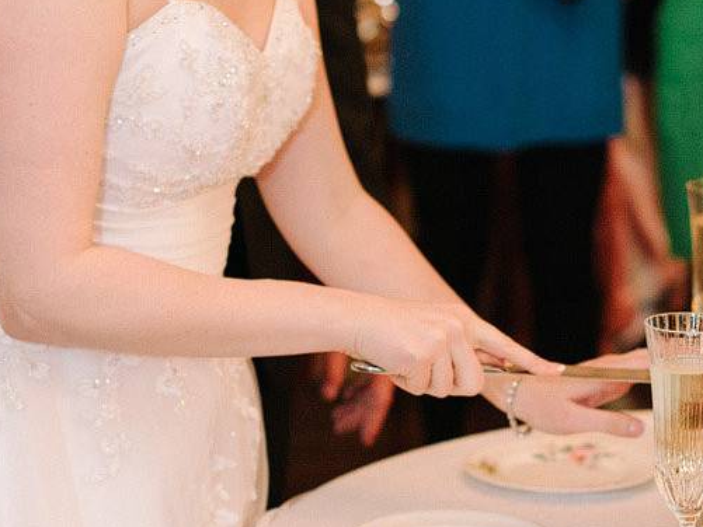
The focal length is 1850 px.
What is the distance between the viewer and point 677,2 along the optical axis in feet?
13.5

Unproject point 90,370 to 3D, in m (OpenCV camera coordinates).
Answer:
(-0.26, 0.11, 1.87)

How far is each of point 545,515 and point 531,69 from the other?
2185 millimetres

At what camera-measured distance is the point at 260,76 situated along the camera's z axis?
196 cm

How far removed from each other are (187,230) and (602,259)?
10.4 feet

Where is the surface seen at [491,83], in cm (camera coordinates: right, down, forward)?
(31, -40, 407)

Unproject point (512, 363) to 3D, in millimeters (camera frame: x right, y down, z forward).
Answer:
(159, 99, 1819)

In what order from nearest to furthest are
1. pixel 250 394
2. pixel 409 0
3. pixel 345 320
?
1. pixel 345 320
2. pixel 250 394
3. pixel 409 0

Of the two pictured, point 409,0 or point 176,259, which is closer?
point 176,259

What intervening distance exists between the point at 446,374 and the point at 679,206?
102 inches

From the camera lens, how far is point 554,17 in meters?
4.05

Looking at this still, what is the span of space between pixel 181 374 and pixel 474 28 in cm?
225

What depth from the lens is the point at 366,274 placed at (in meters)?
2.18

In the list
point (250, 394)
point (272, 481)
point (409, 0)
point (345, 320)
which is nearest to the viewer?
point (345, 320)

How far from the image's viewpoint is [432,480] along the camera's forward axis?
83.8 inches

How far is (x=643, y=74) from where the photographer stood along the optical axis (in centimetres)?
475

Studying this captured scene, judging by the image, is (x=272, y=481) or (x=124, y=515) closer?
(x=124, y=515)

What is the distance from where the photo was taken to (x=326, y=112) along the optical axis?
7.19ft

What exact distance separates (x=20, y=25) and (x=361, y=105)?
1.26 metres

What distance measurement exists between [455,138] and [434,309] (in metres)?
2.38

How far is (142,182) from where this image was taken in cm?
190

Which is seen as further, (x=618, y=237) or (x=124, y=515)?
(x=618, y=237)

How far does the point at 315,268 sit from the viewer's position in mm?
2215
